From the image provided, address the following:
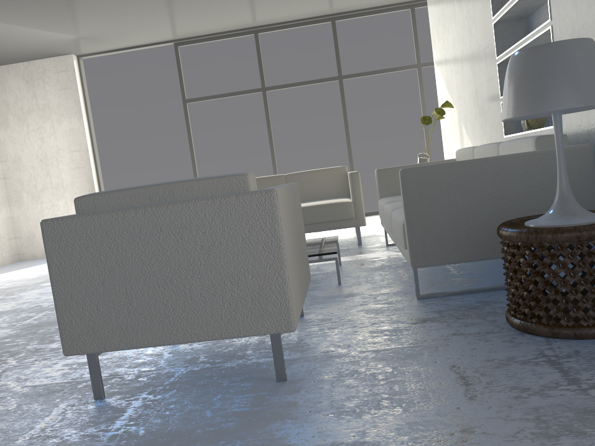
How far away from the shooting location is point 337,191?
5.00 meters

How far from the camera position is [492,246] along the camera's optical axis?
2.37 m

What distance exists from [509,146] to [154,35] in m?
5.07

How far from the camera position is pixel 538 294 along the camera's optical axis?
5.86 ft

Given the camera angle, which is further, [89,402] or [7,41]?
[7,41]

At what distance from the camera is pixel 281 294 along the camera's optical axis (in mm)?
1656

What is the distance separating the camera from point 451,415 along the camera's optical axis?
133 cm

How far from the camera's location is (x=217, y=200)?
1.64 meters

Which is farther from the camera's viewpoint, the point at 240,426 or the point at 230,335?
the point at 230,335

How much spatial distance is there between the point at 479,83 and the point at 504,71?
51 centimetres

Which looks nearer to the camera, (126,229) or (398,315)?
(126,229)

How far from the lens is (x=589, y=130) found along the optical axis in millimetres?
2386

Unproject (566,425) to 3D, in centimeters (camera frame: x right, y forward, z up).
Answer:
(59, 121, -45)

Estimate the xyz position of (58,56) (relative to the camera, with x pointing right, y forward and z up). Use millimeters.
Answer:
(-2990, 6888, 2085)

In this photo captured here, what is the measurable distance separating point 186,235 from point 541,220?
3.86 ft

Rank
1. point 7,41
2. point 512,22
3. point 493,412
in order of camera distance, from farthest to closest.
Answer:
point 7,41, point 512,22, point 493,412

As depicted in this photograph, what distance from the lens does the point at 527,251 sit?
1791 mm

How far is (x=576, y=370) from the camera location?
1493 mm

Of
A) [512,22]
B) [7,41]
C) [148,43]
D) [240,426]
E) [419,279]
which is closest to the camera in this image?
[240,426]

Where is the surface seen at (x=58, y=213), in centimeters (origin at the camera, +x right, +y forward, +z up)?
(-309, 710, 12)

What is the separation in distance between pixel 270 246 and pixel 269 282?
108mm

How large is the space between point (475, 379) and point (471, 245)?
95cm

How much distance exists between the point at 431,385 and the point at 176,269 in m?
0.81
